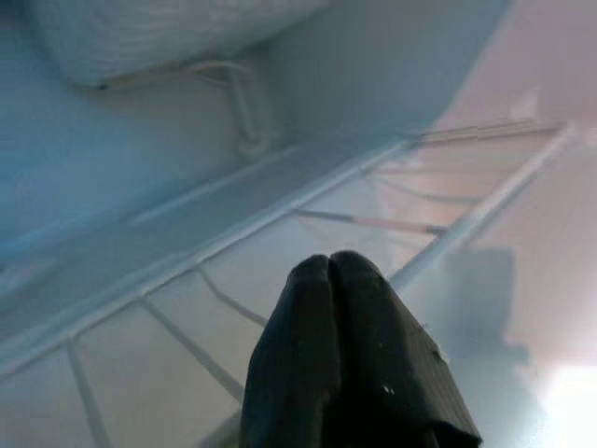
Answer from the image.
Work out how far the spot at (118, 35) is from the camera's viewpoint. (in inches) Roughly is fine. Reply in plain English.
In this image, the depth of the spot at (118, 35) is roughly 7 in.
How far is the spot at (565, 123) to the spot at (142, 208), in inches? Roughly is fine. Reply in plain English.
As the crow flies, the spot at (565, 123) to the spot at (142, 208) is 11 in.
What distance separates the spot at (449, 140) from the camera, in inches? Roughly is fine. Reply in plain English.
Along the camera's viewing axis, the spot at (449, 140) is 10 in out.
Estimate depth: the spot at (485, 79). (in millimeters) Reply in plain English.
The spot at (485, 79) sits 217 mm from the camera.
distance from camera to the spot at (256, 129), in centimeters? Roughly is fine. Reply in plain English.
Measured from the camera, the spot at (256, 129) is 34 cm away.
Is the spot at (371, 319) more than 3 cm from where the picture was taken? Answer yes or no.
yes
